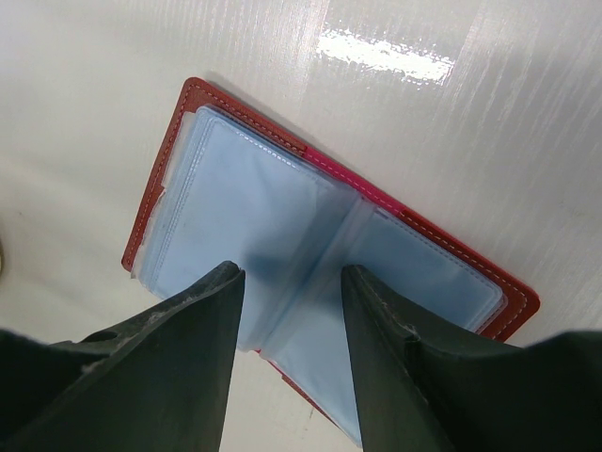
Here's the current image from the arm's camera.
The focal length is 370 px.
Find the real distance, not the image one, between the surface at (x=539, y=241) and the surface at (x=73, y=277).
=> 9.5 in
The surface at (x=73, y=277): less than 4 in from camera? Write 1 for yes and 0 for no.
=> 0
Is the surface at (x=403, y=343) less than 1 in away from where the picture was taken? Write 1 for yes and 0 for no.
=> 0
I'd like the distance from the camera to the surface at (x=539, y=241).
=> 4.9 in
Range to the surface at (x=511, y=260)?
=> 5.1 in
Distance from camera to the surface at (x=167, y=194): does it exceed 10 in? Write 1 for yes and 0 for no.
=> 0
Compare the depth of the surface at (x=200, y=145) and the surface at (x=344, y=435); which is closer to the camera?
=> the surface at (x=200, y=145)
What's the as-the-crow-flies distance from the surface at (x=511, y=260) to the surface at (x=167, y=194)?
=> 5.7 in
